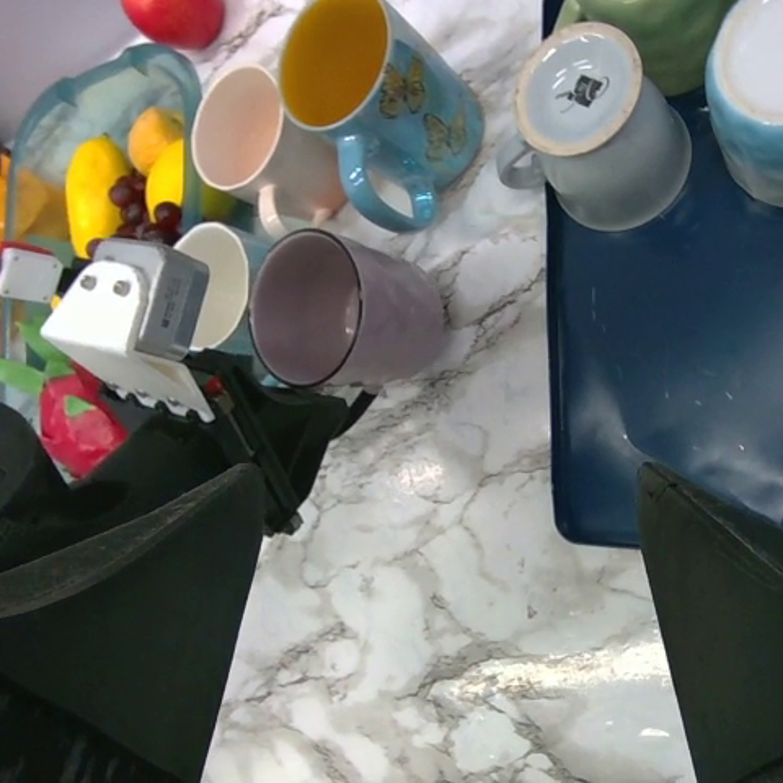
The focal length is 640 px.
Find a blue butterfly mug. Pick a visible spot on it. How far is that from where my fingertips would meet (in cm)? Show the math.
Where the fingertips would meet: pixel (447, 479), depth ≈ 14.9 cm
Blue butterfly mug: pixel (380, 82), depth ≈ 34.5 cm
Ahead = object depth - fingertip depth = 34.5 - 14.9 = 19.6 cm
Right of the fingertips ≈ -4.4 cm
Down from the fingertips ≈ -18.9 cm
Distance = √(ahead² + right² + down²) = √(19.6² + (-4.4)² + (-18.9)²) = 27.6 cm
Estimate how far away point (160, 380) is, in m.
0.261
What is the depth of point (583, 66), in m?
0.317
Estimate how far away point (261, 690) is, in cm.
51.2
